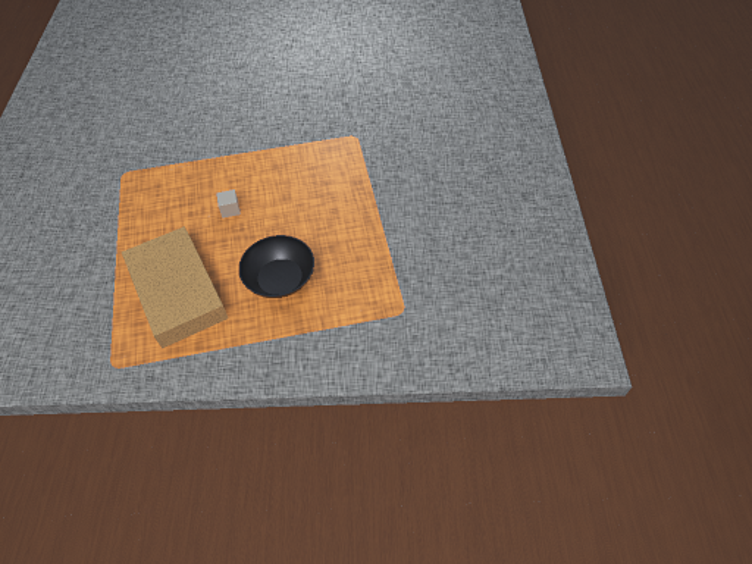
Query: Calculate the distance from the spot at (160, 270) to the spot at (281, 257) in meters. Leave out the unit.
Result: 0.156
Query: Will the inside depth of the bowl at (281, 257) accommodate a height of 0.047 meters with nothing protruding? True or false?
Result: False.
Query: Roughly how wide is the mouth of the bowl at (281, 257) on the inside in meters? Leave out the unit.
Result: 0.095
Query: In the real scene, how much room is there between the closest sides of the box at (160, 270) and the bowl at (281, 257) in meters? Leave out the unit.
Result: 0.034
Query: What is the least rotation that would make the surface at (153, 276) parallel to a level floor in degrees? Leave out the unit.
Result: 0
